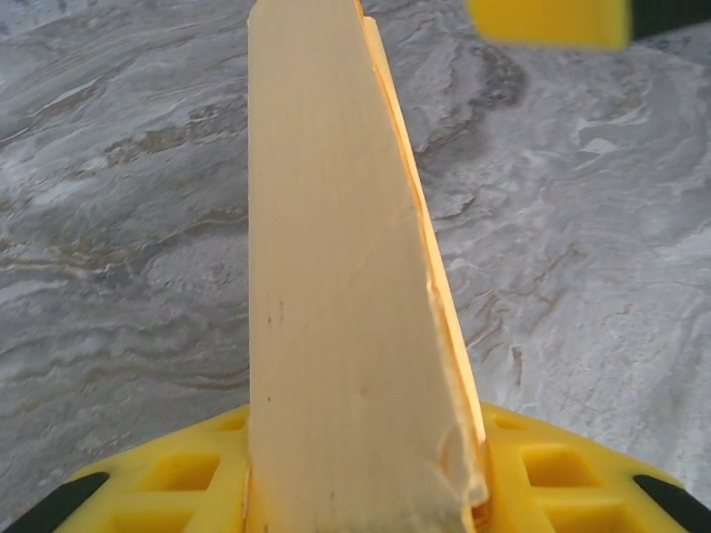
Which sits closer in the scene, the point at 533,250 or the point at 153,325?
the point at 153,325

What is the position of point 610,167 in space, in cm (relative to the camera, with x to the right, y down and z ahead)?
(20.8, -8.3, 36.0)

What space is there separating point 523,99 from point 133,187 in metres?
0.344

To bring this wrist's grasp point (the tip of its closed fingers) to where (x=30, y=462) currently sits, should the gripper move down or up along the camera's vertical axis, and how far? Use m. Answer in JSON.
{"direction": "down", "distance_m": 0.054}

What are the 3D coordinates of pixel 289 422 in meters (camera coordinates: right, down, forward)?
(-0.011, 0.024, 0.068)

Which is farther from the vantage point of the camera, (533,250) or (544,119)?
(544,119)

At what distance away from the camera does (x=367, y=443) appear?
2.47 inches

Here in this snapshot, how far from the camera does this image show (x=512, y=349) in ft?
0.826

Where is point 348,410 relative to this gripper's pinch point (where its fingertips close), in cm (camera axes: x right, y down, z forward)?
(-0.3, -1.4, -2.8)

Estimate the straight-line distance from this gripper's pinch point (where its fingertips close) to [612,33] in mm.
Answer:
112

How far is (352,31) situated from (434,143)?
272 millimetres

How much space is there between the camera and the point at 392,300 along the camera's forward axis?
0.233ft

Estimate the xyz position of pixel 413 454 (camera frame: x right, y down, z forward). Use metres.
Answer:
(0.007, 0.026, 0.060)

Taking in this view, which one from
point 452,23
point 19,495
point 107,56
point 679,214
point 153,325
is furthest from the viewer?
point 452,23

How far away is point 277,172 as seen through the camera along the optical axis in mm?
92

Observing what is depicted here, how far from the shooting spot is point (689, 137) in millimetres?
398

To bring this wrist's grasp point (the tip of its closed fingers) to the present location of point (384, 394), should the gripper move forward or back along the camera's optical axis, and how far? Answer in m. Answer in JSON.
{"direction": "back", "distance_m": 0.028}

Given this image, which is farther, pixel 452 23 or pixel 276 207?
pixel 452 23

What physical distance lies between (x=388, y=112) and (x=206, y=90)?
0.340m

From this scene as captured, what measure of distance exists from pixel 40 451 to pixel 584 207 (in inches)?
14.44

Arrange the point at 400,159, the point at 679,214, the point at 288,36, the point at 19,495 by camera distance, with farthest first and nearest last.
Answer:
the point at 679,214 → the point at 19,495 → the point at 288,36 → the point at 400,159

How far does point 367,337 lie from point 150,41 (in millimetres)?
455

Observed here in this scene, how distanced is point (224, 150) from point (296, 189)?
10.58 inches

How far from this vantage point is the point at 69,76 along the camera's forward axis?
0.366 metres

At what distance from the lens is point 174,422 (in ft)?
0.693

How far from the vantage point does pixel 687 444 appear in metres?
0.228

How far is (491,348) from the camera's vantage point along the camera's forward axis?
9.88 inches
